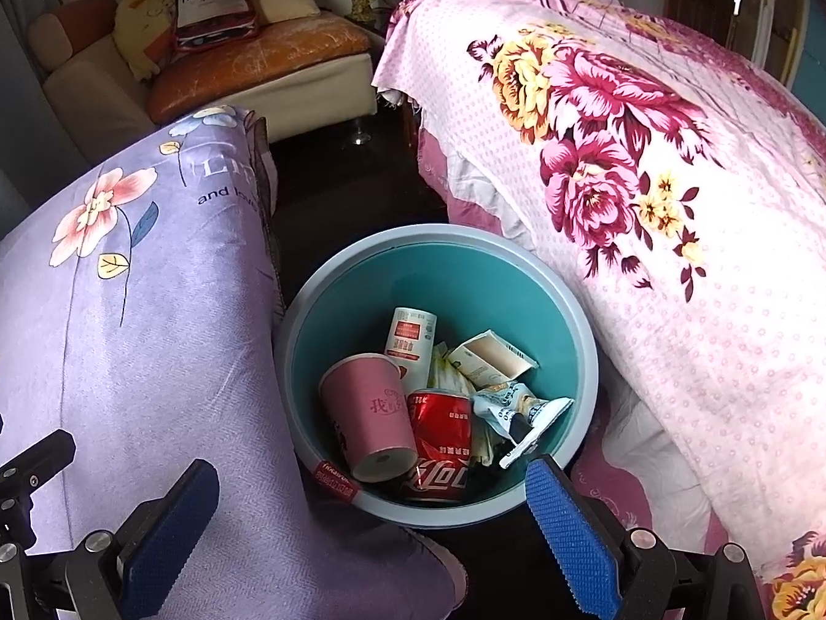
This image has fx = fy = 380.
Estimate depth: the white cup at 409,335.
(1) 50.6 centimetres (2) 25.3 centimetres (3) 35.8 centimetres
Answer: (3) 35.8 centimetres
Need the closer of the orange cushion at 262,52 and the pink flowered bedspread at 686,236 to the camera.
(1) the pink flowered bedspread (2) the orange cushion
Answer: (1) the pink flowered bedspread
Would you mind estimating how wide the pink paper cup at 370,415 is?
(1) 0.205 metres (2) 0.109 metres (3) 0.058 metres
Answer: (3) 0.058 metres
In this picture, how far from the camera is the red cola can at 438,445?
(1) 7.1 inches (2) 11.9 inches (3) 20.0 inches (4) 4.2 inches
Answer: (2) 11.9 inches
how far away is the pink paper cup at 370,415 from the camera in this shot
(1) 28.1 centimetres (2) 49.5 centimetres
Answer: (1) 28.1 centimetres
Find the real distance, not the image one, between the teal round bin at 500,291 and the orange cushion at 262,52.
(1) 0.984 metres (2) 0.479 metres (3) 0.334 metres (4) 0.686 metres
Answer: (1) 0.984 metres
